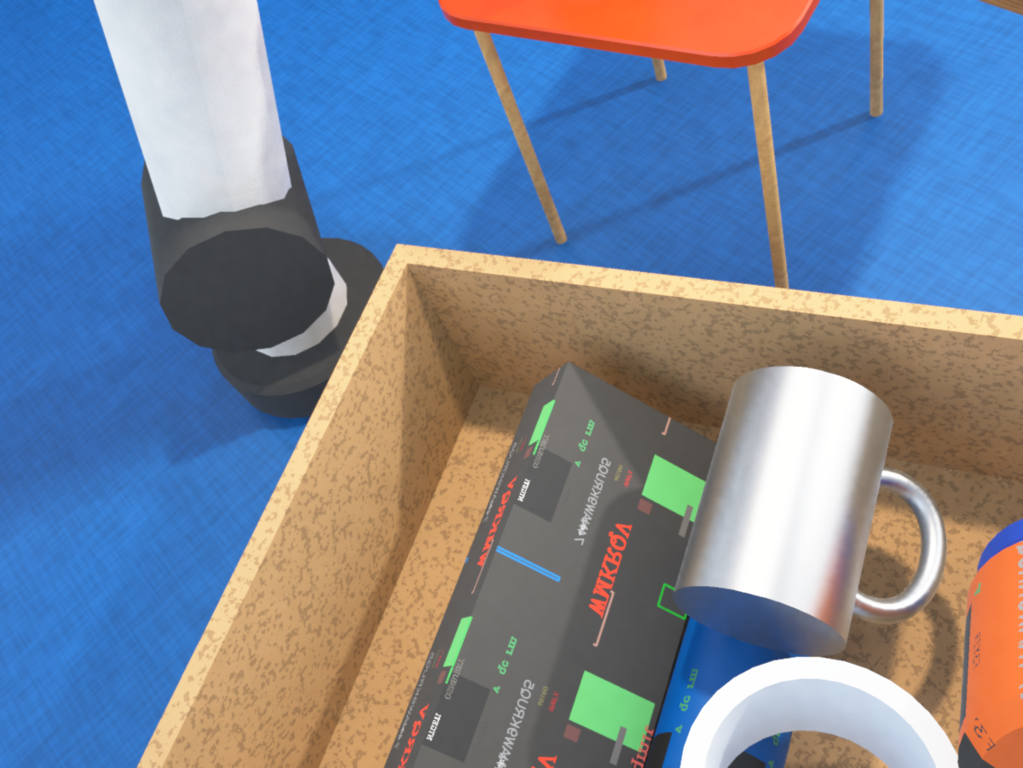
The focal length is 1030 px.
The mug at (800, 516) lies at roughly 37.7 cm from the camera.
The spot at pixel (602, 55) lies at roughly 72.9 cm from the camera.
The spot at pixel (331, 664) lies at roughly 50.3 cm from the camera.
